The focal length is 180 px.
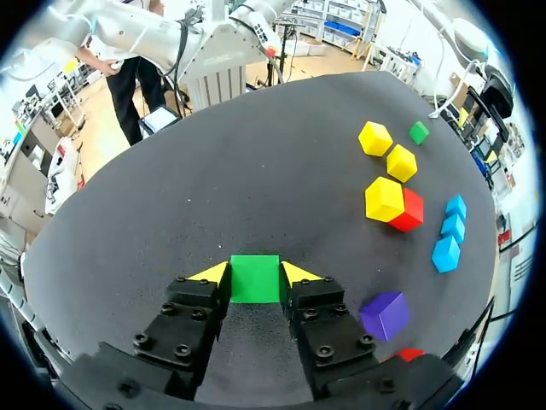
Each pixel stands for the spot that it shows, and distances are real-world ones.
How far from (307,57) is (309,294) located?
3.31m

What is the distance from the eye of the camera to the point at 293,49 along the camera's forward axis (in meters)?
2.12

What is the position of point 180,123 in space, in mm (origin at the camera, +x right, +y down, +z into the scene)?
(-103, -96, 198)

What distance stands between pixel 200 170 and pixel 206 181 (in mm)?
15

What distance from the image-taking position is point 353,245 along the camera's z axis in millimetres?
136

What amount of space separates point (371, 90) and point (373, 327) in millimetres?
410

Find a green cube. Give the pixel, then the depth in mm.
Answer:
[254, 278], 112 mm

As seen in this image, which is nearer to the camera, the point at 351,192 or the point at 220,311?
the point at 220,311

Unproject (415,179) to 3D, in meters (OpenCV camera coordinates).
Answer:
(0.206, -0.026, 0.175)

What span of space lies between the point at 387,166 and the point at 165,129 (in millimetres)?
281

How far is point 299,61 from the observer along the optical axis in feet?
6.92

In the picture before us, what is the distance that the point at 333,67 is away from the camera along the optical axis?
2.10 m

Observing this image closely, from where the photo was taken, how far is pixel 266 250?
0.13 m

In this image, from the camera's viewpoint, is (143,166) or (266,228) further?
(143,166)

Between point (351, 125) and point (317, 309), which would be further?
point (351, 125)

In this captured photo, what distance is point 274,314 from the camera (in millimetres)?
110

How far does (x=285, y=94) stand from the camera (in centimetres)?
23.5

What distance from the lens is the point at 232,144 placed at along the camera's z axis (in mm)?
182
